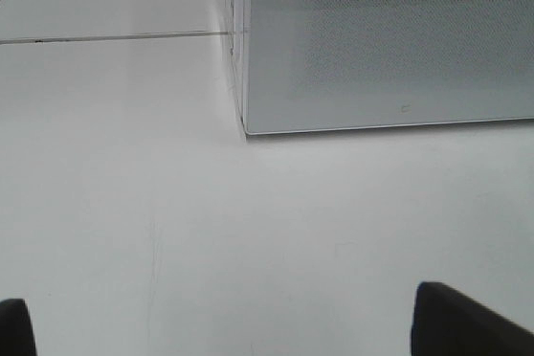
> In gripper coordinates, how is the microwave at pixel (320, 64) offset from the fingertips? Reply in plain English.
3.9 inches right, 1.6 inches up and 15.2 inches forward, relative to the hand.
